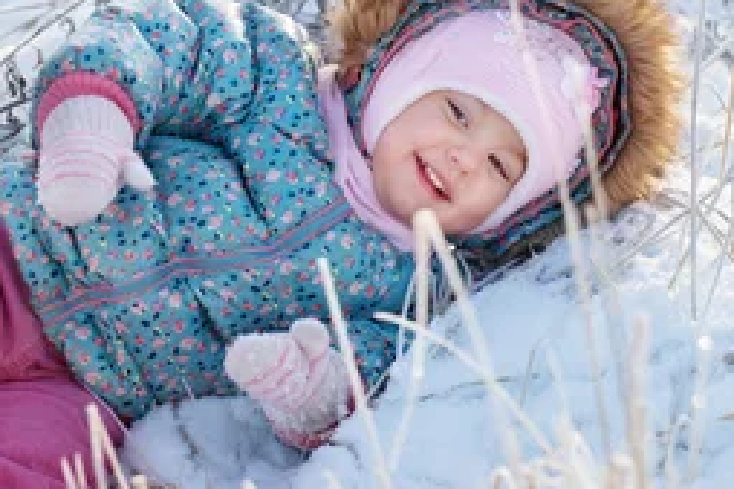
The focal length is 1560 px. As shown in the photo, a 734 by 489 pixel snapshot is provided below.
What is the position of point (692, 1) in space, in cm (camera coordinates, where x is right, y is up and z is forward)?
(67, 50, 316)

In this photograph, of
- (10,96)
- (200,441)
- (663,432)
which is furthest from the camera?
(10,96)

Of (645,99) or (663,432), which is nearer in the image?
(663,432)

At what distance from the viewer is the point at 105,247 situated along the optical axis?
232 cm

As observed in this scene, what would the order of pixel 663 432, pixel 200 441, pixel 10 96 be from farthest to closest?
pixel 10 96, pixel 200 441, pixel 663 432

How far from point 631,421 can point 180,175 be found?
1.31m

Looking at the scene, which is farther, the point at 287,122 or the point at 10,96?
the point at 10,96

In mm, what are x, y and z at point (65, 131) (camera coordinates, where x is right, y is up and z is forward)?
(-417, 157, 2200)

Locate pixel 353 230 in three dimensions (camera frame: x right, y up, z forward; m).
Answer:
(-0.02, 0.02, 2.41)

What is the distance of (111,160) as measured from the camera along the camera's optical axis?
219cm

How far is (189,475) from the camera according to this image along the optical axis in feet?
7.45

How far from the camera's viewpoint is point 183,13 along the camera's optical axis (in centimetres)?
248

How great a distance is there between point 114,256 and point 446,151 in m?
0.52

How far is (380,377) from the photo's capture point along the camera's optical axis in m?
2.31

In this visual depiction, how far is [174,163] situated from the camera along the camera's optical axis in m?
2.41

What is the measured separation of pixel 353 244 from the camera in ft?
7.89

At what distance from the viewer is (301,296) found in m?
2.39

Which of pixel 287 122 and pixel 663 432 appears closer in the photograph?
pixel 663 432

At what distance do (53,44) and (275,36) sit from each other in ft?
2.48

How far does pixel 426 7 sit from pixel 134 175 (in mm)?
554

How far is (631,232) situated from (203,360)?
27.5 inches

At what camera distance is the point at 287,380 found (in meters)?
2.14

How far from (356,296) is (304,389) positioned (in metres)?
0.29
